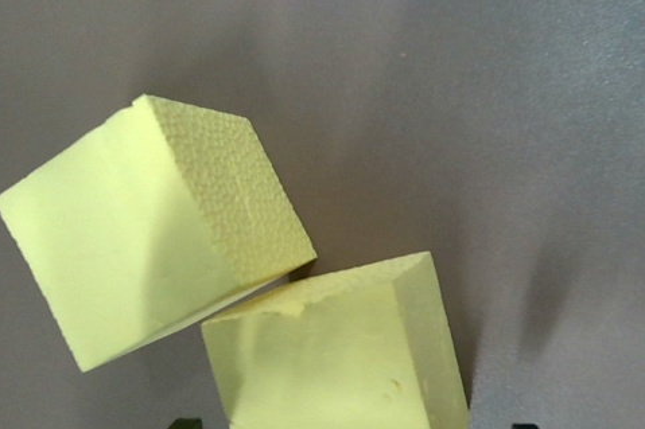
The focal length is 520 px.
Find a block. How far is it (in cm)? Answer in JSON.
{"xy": [160, 219], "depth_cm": 14.5}
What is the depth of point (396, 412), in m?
0.14
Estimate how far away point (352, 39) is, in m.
0.19
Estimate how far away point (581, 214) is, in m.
0.18
